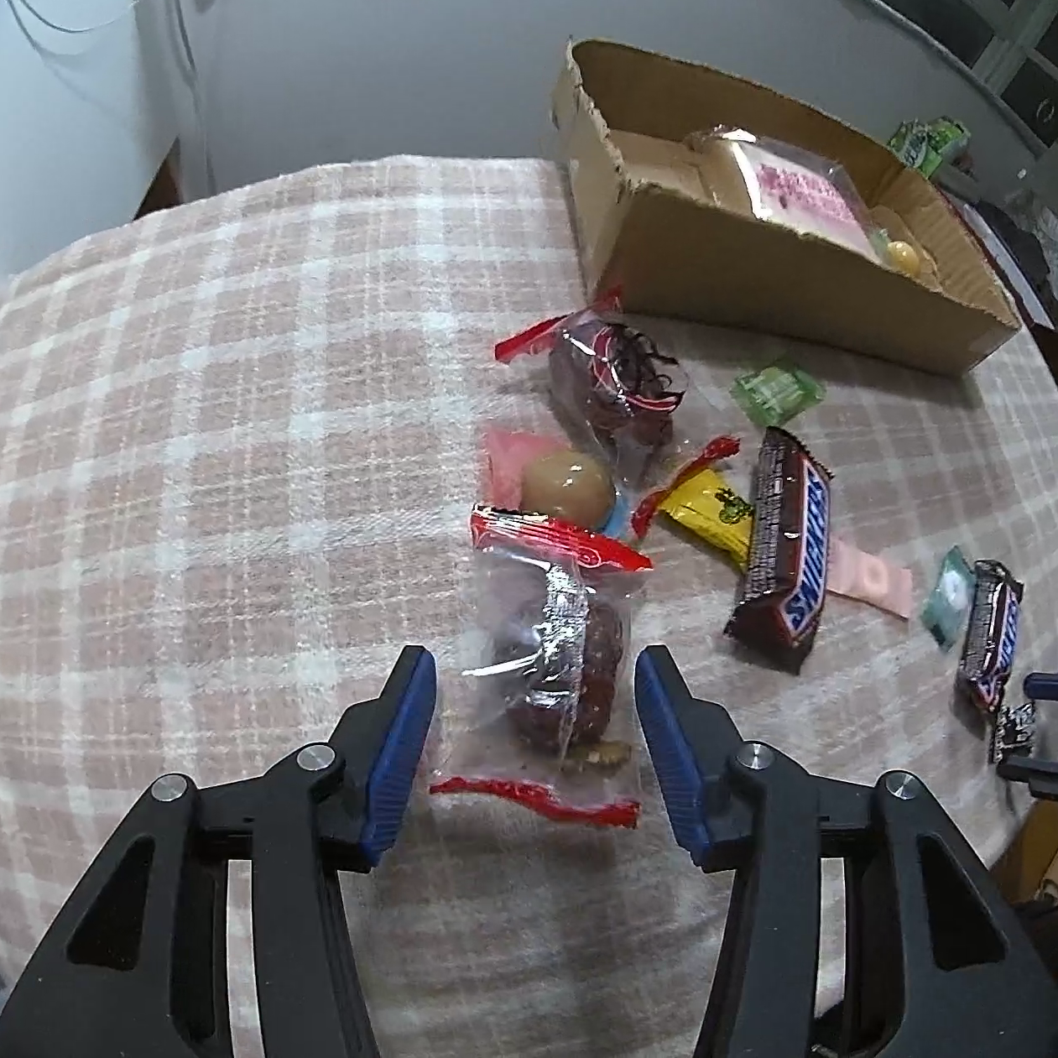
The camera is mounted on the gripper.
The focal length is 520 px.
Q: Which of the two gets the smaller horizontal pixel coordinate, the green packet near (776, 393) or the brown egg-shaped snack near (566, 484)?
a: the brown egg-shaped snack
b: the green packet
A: a: the brown egg-shaped snack
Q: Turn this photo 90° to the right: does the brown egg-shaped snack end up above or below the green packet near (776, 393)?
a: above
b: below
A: a: above
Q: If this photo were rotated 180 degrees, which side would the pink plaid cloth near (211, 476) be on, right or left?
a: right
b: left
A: a: right
